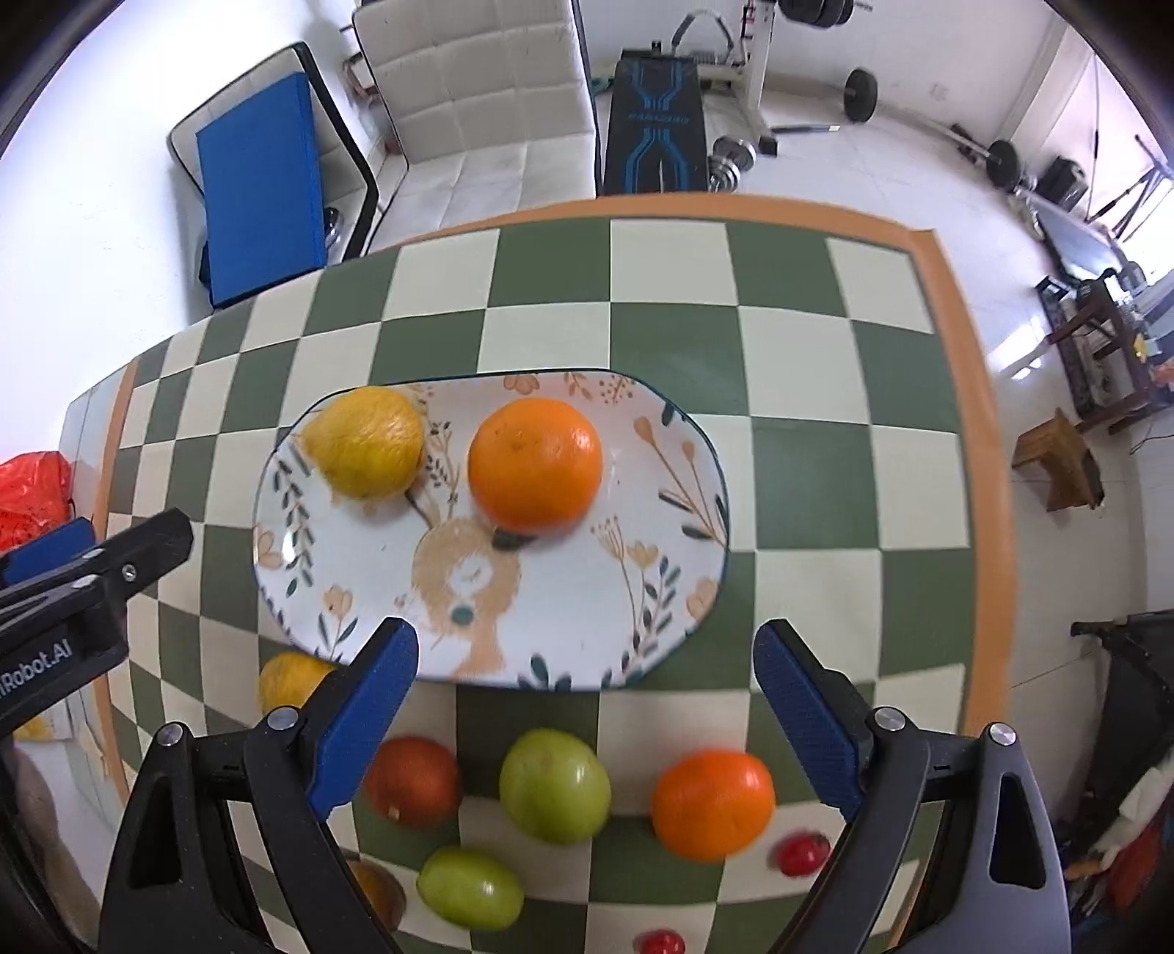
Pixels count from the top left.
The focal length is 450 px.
### Tap the orange @ (536,455) on its left side, camera view. Does the orange @ (536,455) end up closer or farther, relative to the yellow fruit @ (287,680)?
Farther.

### Measuring x from the photo's centre, increasing to the right, is the lemon @ (365,442)'s horizontal error positive or negative?
Negative.

### If the picture were gradually cropped from its right side, which of the orange @ (536,455) or the yellow fruit @ (287,680) would survive longer?
The yellow fruit.

### With pixel rows counted downward from the top edge, which has the smaller row number, the lemon @ (365,442) or the yellow fruit @ (287,680)?
The lemon.

### Would a gripper entering from the left border of the photo reach the lemon @ (365,442) sooner than one entering from the right border?
Yes.

